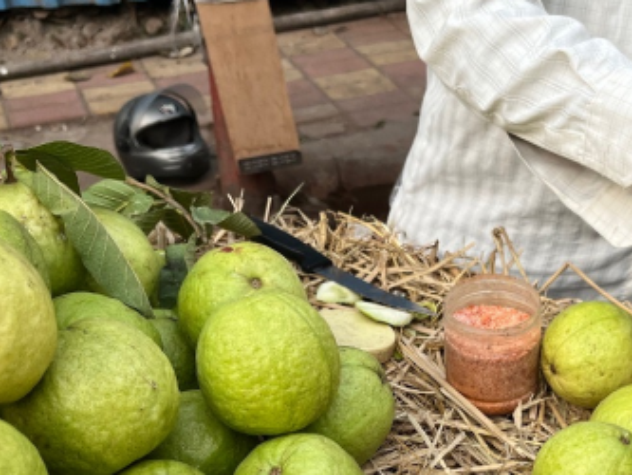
Prompt: Is the black helmet more in the foreground than the spot at pixel (612, 130)?
A) No
B) Yes
Response: A

Prompt: What is the distance between the camera and the knife with black handle?
A) 1.5 m
B) 2.7 m
Response: A

Prompt: please estimate depth for the spot at pixel (619, 156)
A) 3.3 m
B) 0.9 m
C) 2.1 m
D) 1.4 m
Response: D

Prompt: More than 3 m between the camera and the spot at pixel (82, 33)?
A) No
B) Yes
Response: B

Prompt: What distance separates the spot at pixel (566, 276) from the camera?
A) 3.0 m
B) 1.7 m
Response: B

